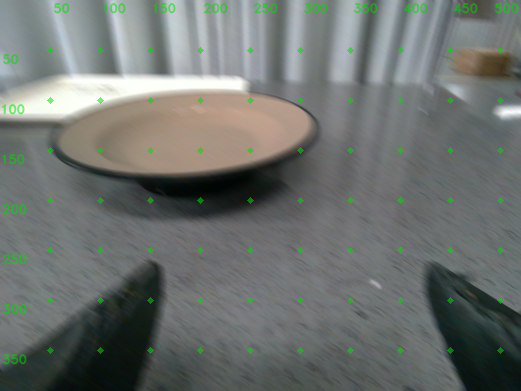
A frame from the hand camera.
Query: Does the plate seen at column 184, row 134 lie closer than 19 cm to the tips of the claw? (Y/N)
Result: N
